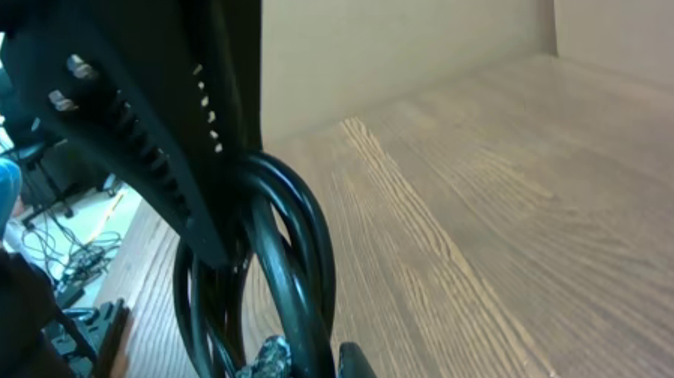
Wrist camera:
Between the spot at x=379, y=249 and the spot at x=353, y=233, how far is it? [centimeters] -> 5.4 centimetres.
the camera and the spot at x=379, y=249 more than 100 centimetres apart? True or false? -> False.
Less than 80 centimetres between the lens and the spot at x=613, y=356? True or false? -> True.
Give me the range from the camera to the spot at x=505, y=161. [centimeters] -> 61.1 centimetres.
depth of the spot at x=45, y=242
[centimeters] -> 281.7 centimetres.
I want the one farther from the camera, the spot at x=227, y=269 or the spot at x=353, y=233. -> The spot at x=353, y=233.
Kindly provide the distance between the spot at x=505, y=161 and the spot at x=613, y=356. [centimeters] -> 31.6 centimetres.
